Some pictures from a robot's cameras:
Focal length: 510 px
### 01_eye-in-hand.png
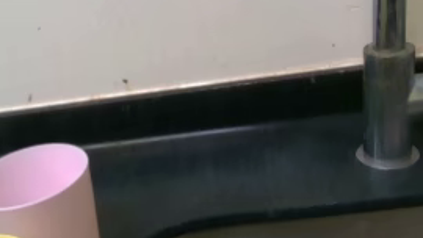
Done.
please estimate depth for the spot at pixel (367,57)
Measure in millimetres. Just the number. 378
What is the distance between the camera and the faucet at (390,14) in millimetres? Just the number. 364
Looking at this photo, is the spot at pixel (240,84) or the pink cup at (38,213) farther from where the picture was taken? spot at pixel (240,84)
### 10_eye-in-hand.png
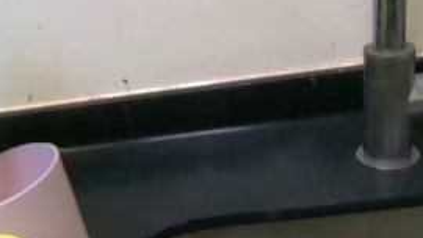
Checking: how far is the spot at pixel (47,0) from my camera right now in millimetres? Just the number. 462
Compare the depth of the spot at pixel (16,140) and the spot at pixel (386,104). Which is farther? spot at pixel (16,140)
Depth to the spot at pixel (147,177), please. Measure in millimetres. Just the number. 439
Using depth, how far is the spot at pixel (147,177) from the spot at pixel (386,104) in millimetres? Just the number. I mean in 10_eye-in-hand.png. 201
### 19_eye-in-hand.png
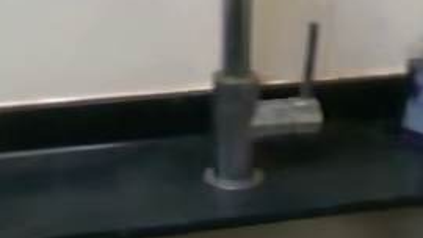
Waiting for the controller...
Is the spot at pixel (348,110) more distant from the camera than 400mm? yes
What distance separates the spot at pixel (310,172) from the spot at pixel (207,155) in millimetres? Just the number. 93
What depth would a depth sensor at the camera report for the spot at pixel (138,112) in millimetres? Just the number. 482
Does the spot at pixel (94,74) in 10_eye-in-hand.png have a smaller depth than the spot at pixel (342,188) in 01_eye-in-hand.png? no
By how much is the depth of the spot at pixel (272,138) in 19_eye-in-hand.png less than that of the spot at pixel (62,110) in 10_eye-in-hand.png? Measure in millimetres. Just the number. 73
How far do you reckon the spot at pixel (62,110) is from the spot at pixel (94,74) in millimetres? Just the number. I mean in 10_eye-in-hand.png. 48
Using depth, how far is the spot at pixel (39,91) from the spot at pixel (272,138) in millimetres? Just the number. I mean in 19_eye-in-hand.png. 219
